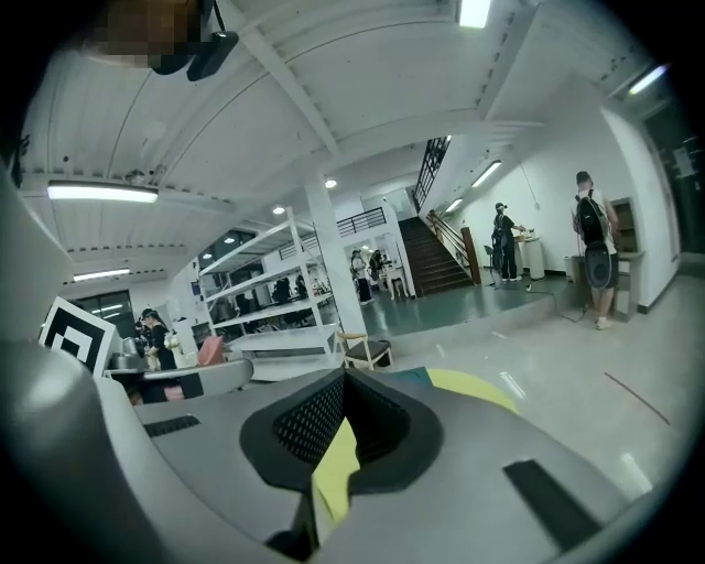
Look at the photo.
I'd like to know which is nearer the camera: the surface at column 457, row 155 or the surface at column 497, row 340.
=> The surface at column 497, row 340
Where in the image do you see any table, and how far from the camera (in feet)? Not visible? Then just say "skip".
=> column 476, row 389, 1.4 ft
Guess how far the surface at column 317, row 199 is from the lens.
=> 6.3 ft
